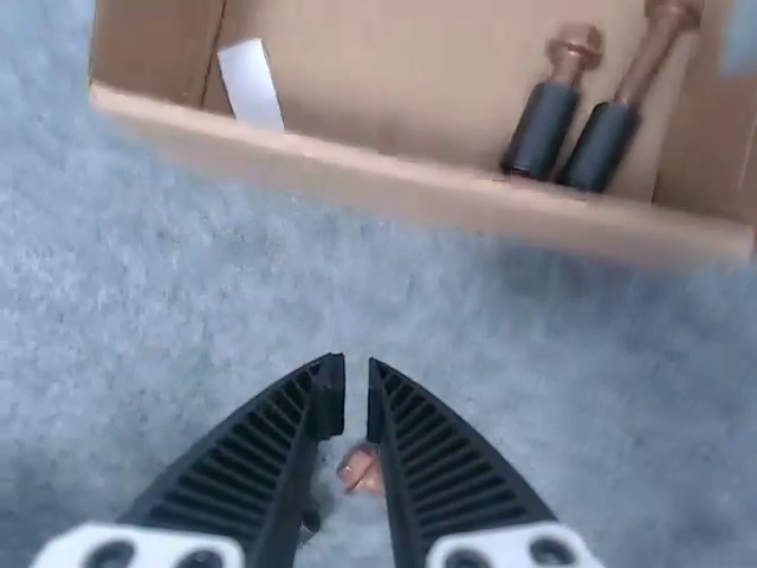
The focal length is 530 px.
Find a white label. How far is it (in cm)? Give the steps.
Pixel: (251, 84)
Opposite edges: (227, 94), (273, 83)
Size in pixels = √((273 − 227)² + (94 − 83)²) = 47 px
Real size ≈ 1.9 cm
Depth = focal length × real size / size in pixels = 530 × 1.9 / 47 = 21.4 cm
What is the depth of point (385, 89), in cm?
21.2
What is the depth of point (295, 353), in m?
0.209
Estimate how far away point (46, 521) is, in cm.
21.1
